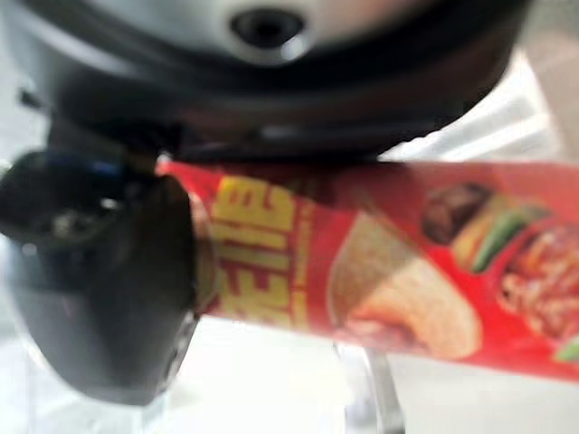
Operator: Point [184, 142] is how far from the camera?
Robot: 6.8 cm from the camera.
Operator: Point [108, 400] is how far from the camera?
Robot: 8.5 cm from the camera.
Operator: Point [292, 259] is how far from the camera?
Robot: 8.1 cm from the camera.
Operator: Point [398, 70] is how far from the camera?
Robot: 5.1 cm from the camera.
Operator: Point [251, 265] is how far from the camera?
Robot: 8.3 cm from the camera.
